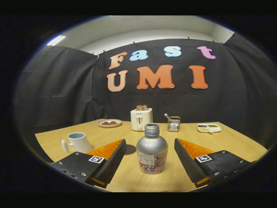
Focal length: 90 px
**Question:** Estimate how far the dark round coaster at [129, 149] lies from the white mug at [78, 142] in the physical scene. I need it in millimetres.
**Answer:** 210

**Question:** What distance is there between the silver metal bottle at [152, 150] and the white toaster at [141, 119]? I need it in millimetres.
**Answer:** 420

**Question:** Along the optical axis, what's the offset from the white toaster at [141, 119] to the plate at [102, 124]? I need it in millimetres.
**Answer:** 121

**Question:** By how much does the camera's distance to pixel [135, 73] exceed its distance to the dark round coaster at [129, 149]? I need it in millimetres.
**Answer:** 614

